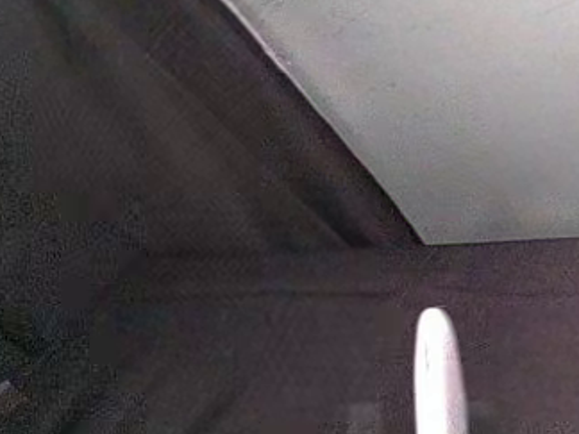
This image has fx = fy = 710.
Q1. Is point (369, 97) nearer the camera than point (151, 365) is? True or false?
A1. False

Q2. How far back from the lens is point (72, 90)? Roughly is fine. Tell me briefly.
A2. Somewhere near 92 centimetres.

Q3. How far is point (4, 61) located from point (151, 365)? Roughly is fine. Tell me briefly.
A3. About 43 centimetres apart.

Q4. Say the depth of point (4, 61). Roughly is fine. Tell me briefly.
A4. Approximately 88 centimetres.

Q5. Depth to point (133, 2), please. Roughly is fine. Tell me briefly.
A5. It's about 90 centimetres away.

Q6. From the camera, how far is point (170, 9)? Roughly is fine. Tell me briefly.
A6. Approximately 90 centimetres.

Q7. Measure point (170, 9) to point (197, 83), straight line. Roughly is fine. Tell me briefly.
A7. Approximately 10 centimetres.

